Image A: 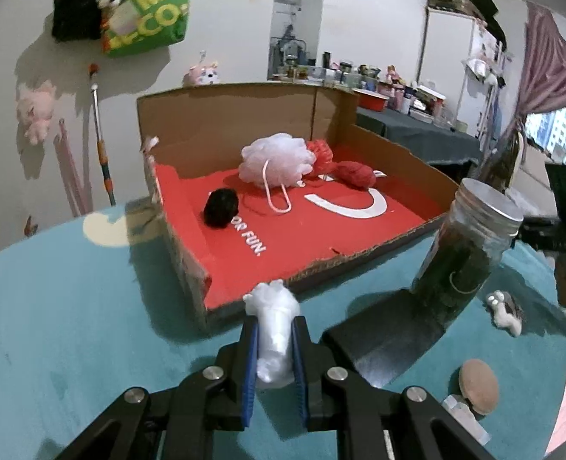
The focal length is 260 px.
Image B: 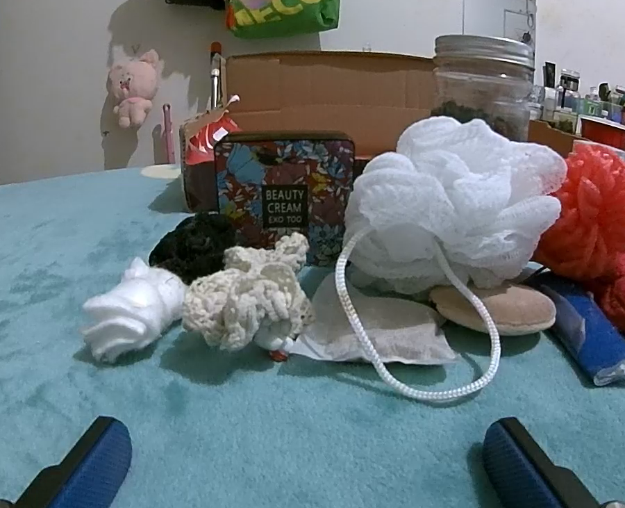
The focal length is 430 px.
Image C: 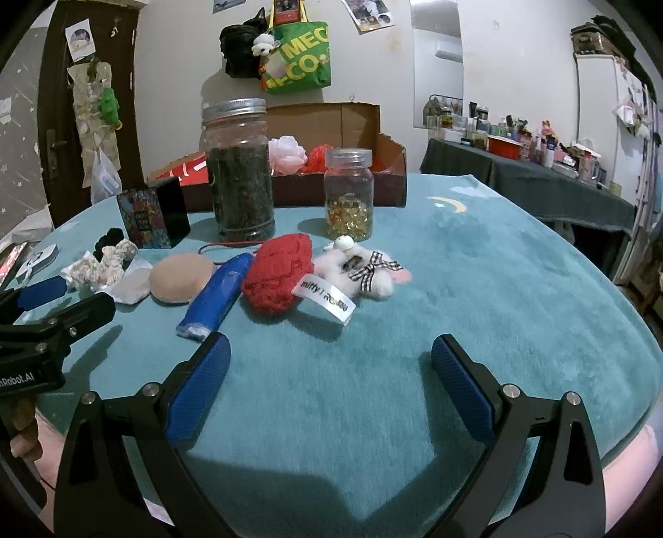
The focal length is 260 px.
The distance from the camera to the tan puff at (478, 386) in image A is 13.1 cm.
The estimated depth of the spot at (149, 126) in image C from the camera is 116.3 cm.
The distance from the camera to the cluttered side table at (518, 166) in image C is 61.3 cm.
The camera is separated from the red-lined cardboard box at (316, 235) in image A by 27.3 cm.
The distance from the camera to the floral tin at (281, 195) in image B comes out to 20.3 cm.
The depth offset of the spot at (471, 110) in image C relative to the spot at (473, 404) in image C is 98.5 cm.
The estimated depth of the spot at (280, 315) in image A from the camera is 10.7 cm.
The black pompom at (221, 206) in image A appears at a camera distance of 26.0 cm.
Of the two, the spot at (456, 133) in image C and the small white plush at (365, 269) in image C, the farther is the spot at (456, 133) in image C.
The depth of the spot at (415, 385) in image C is 9.8 cm.
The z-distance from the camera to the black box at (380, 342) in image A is 11.1 cm.
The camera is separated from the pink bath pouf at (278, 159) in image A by 30.8 cm.
